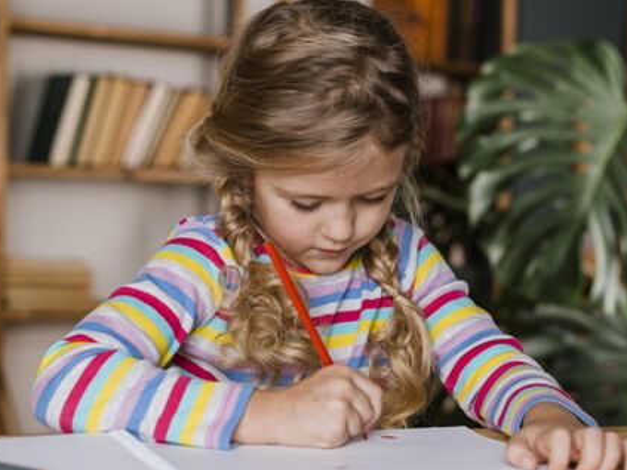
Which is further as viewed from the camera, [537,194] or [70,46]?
[70,46]

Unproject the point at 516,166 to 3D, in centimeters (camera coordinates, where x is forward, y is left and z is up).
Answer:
(232, -39, 13)

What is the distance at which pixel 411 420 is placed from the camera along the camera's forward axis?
4.59ft

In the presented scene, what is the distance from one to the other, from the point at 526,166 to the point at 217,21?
150 cm

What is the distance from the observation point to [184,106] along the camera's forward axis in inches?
126

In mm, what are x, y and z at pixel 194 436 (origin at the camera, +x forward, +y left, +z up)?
(940, 93, -158)

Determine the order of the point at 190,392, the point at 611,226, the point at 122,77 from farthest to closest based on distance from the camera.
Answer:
the point at 122,77 > the point at 611,226 > the point at 190,392

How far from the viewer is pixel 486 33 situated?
3.82 metres

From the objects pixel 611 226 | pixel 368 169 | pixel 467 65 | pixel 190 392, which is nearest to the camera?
pixel 190 392

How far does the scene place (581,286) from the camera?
7.19 ft

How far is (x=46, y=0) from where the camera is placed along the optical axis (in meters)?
3.26

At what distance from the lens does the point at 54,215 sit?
3.30 meters

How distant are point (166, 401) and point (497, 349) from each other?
1.41ft

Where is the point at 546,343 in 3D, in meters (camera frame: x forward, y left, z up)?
(2.24, -0.43, -0.20)

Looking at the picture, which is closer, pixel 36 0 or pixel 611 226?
pixel 611 226

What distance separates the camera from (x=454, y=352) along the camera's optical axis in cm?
131

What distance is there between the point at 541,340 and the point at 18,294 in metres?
1.42

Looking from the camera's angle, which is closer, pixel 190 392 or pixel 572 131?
pixel 190 392

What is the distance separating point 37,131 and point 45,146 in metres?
0.04

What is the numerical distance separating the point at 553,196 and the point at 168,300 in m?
1.21

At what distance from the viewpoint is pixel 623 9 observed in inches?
159

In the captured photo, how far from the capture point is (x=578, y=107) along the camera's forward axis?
2.36 m

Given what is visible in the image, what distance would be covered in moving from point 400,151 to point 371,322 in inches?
8.4
